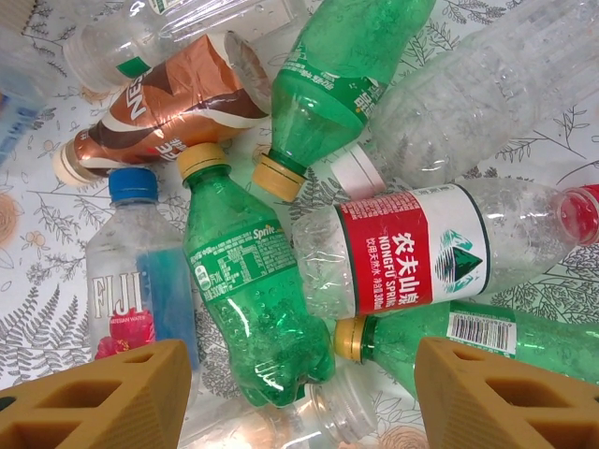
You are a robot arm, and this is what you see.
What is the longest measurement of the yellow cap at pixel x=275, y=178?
2.8 cm
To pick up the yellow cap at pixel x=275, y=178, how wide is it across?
1.7 cm
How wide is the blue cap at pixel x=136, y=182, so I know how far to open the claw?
2.1 cm
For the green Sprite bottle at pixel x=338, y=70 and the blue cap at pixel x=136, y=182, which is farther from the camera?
the blue cap
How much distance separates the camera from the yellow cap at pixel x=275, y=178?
21.6 cm
